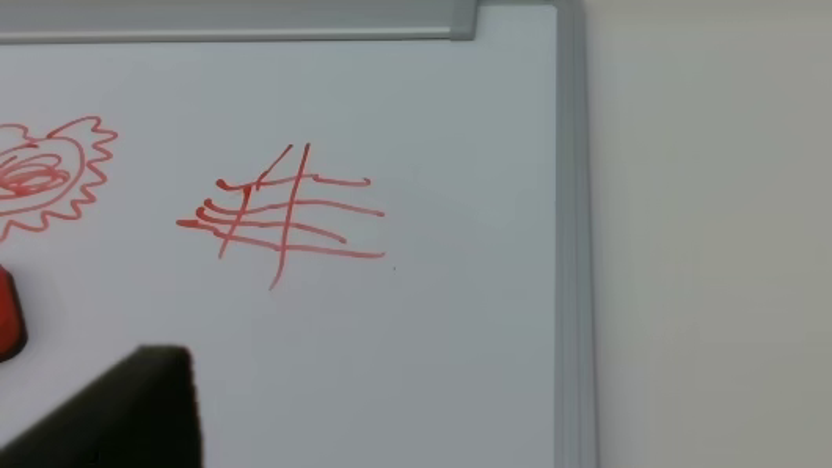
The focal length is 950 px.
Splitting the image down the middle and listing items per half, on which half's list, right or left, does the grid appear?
left
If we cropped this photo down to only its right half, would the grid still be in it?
no
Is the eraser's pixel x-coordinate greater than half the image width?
no
